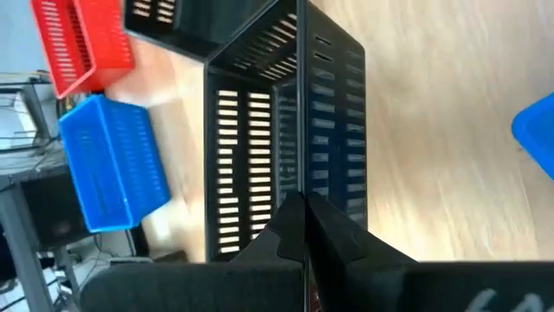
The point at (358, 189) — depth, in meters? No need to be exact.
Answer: Approximately 0.14 m.
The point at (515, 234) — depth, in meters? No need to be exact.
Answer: Approximately 0.18 m.
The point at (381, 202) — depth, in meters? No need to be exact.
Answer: Approximately 0.22 m.
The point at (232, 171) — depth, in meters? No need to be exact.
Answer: Approximately 0.19 m.
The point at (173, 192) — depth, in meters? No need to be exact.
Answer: Approximately 0.36 m.
